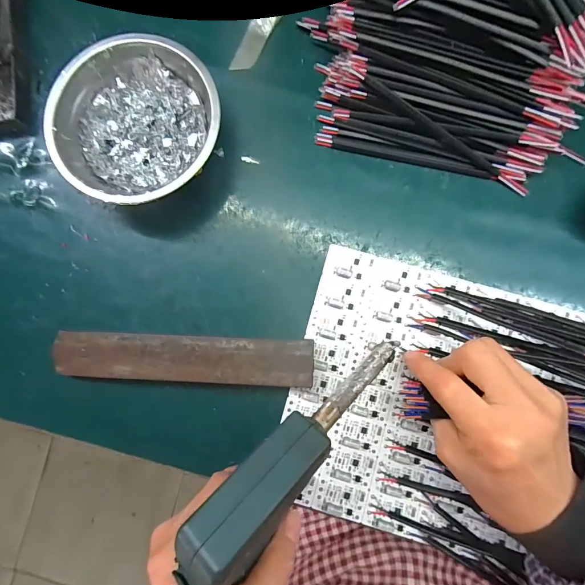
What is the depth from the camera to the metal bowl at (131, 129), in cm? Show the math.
Edge pixels: (43, 118), (220, 118)
Actual size across the line of sight ≈ 13.9 cm
Apparent size = 220 - 43 = 177 px
Focal length ≈ 340 px
Depth = focal length * actual size / apparent size = 340 * 13.9 / 177 = 26.7 cm
